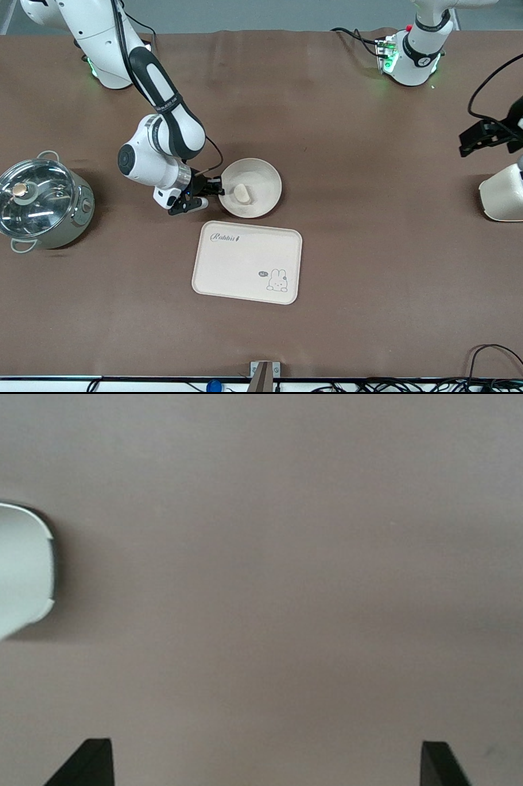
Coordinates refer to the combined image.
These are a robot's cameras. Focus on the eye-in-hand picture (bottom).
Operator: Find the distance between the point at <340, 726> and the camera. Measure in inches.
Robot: 25.2in
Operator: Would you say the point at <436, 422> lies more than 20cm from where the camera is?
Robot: yes
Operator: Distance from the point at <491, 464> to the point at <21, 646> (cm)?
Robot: 57.9cm
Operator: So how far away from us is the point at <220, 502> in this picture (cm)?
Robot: 58.3cm
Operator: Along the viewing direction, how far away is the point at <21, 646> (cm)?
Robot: 63.9cm
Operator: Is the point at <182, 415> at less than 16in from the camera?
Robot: no
